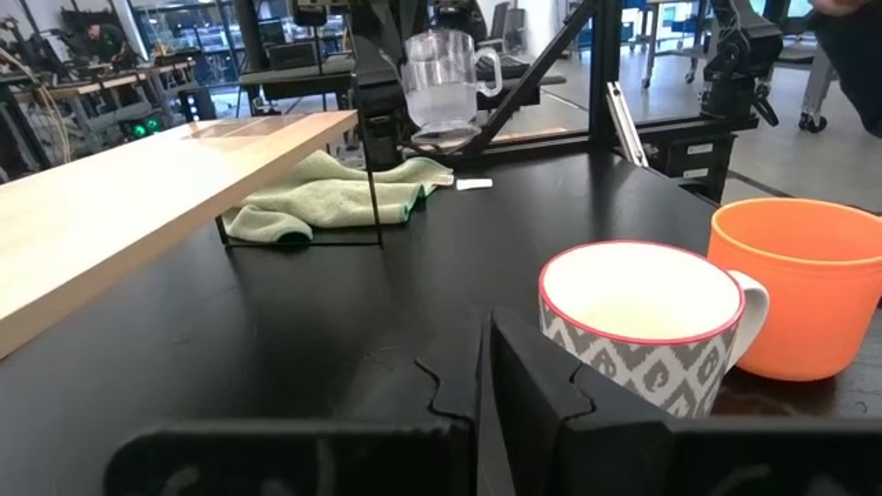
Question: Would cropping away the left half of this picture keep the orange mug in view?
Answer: yes

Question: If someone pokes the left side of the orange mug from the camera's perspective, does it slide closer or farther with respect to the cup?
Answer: farther

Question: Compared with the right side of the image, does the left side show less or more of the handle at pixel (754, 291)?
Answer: less

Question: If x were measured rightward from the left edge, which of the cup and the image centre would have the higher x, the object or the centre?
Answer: the object

